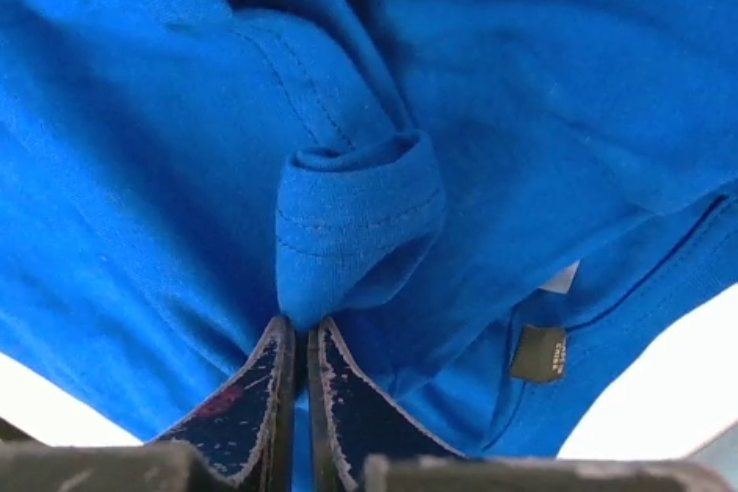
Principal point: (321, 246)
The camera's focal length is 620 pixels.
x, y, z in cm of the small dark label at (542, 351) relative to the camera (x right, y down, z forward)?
[5.8, 2.7, 16.0]
